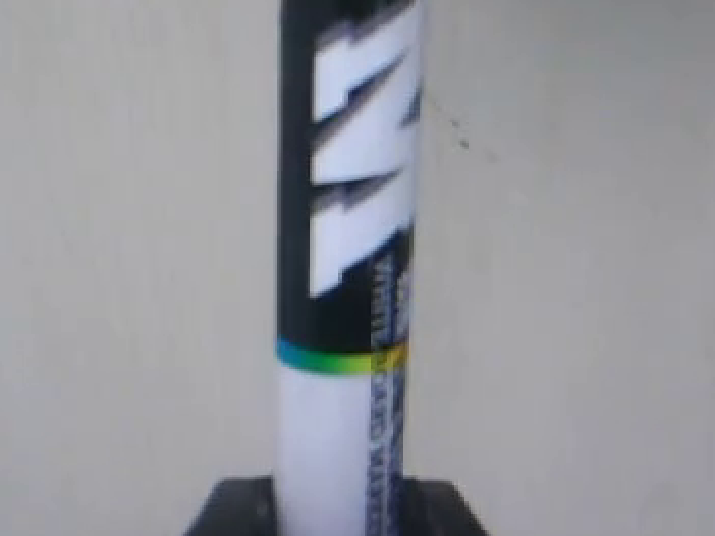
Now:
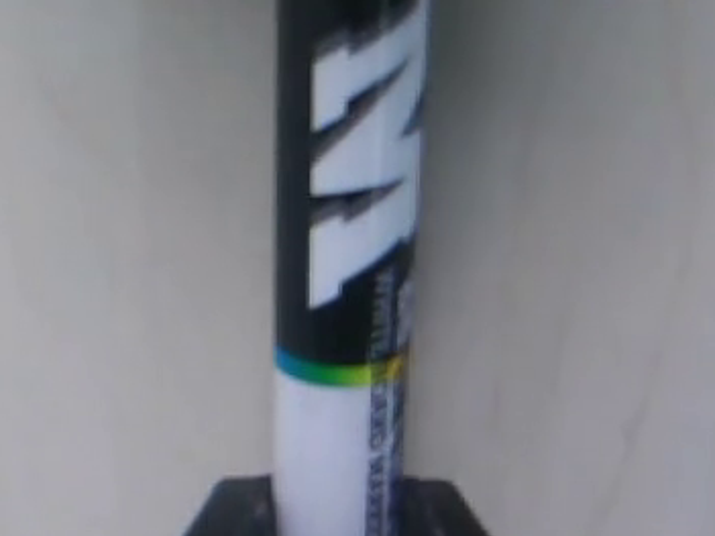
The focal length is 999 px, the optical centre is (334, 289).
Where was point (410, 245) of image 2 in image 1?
moved
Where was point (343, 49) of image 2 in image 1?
moved
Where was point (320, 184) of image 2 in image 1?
moved
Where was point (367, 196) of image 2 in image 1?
moved
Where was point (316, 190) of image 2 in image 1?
moved
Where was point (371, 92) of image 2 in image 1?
moved
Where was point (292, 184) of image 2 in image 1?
moved
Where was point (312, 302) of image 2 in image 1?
moved
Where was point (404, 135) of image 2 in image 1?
moved
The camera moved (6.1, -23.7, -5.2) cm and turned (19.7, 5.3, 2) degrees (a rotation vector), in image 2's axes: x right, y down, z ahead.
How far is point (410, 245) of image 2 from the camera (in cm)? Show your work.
In image 1: it moved, so can't triangulate
Depth ≈ 9.2 cm
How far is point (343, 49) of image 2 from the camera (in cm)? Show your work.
In image 1: it moved, so can't triangulate
Depth ≈ 8.2 cm
